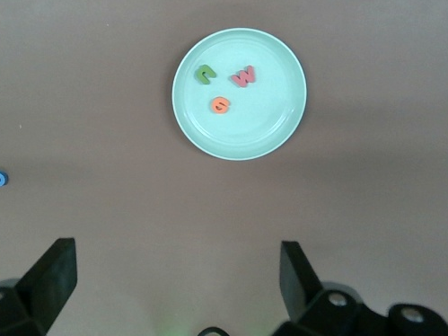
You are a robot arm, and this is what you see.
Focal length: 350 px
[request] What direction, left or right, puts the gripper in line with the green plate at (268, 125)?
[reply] right
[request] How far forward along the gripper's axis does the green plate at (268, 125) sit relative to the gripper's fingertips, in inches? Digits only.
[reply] 15.2
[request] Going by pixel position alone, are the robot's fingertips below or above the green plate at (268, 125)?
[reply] below
